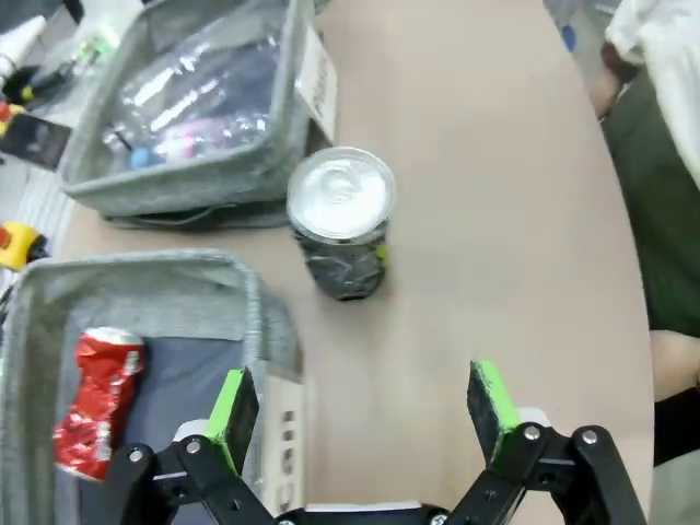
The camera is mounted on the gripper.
The photo places pixel 249,187 at a depth of 287 millimeters.
Taking depth into account, pixel 58,340 and pixel 564,197 are 488 millimeters apart.
The distance from the camera to pixel 46,481 is 237 millimeters.
